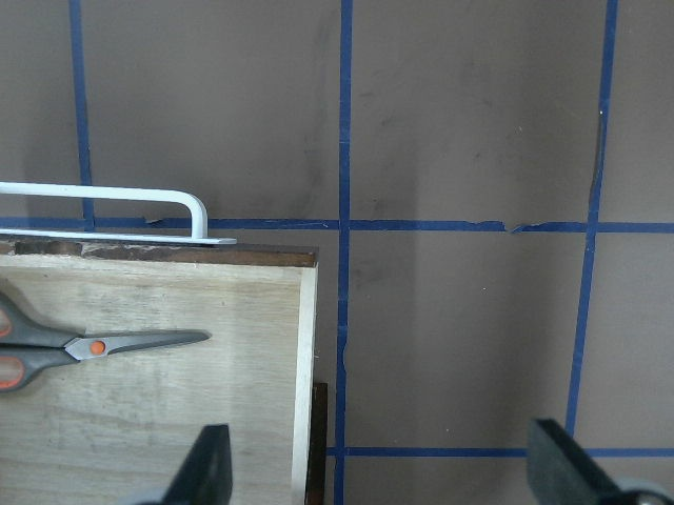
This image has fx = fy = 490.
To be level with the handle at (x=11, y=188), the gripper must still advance 6.7 in.
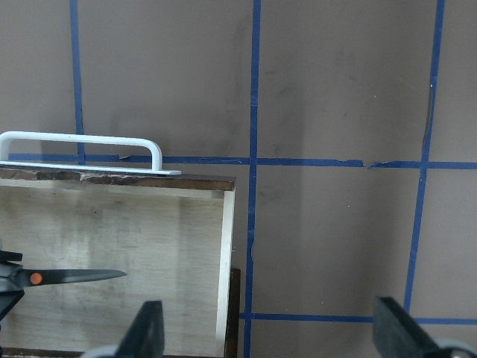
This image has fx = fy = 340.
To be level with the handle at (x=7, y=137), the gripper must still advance 7.6 in.
